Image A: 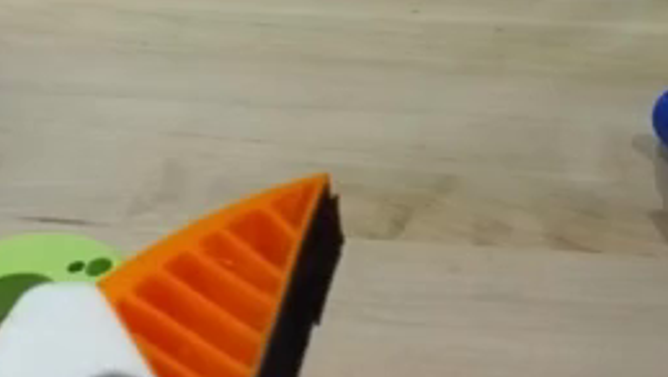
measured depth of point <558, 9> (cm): 54.6
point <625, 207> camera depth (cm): 41.1
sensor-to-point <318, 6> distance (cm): 57.6
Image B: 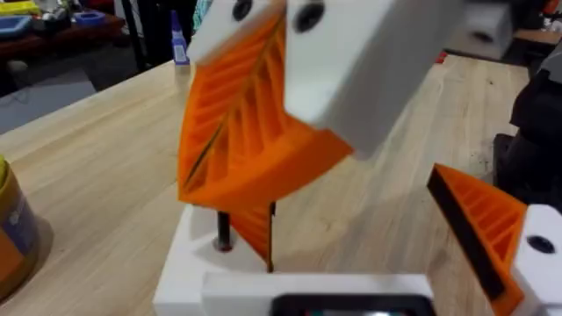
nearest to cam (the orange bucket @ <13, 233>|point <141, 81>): orange bucket @ <13, 233>
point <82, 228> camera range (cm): 36.7
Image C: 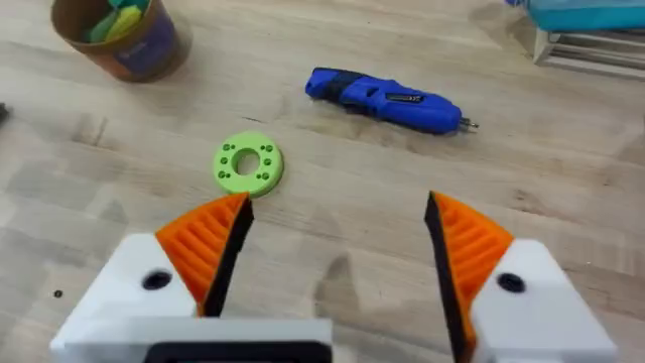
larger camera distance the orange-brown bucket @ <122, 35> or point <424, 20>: point <424, 20>
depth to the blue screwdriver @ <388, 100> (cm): 46.4
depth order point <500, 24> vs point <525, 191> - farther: point <500, 24>
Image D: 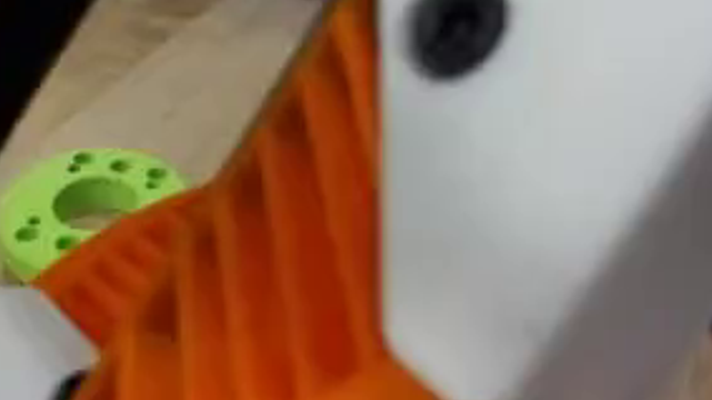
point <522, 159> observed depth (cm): 7.2
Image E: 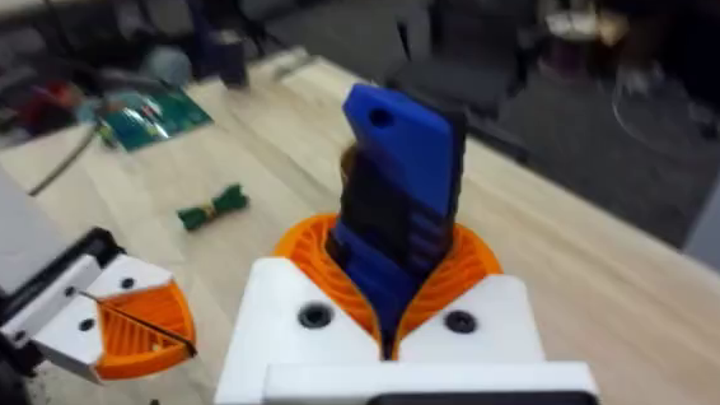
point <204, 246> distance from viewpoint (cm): 65.0
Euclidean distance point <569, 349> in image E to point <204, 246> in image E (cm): 47.7
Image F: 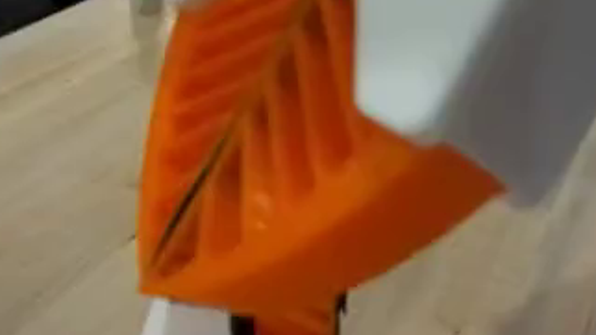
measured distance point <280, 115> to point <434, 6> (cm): 4.0
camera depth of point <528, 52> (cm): 9.5
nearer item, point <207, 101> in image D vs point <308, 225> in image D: point <308, 225> in image D
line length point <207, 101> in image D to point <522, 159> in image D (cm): 45.3
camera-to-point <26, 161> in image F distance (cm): 51.6
